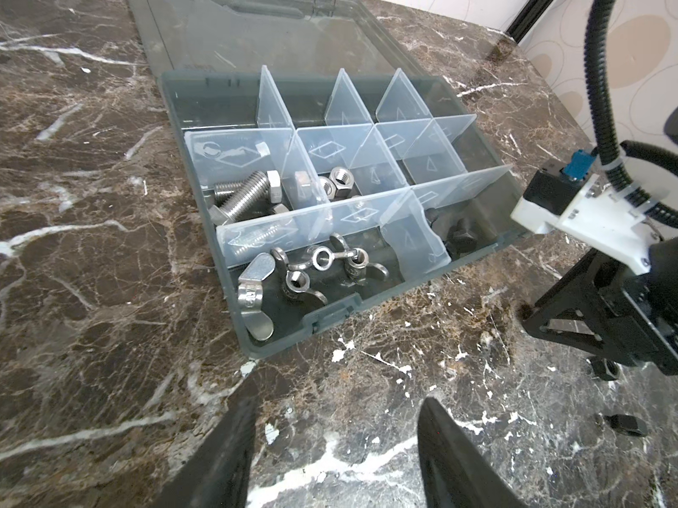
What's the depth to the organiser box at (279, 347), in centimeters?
15.2
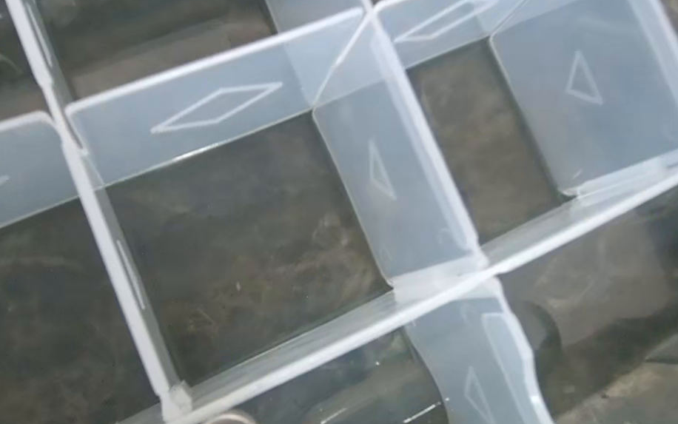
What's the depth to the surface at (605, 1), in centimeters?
15.2
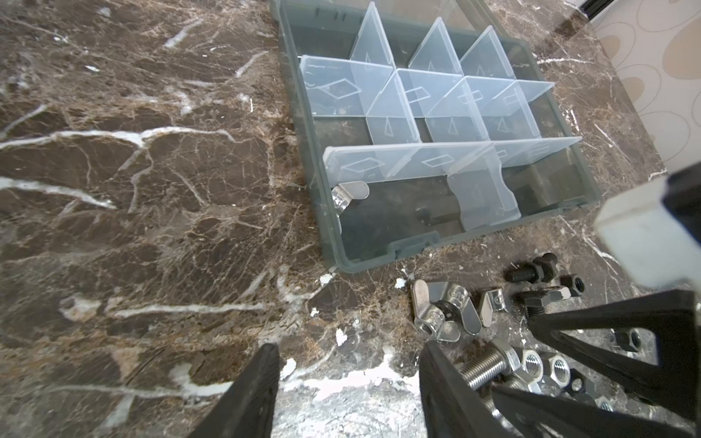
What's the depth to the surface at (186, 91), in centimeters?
18.8
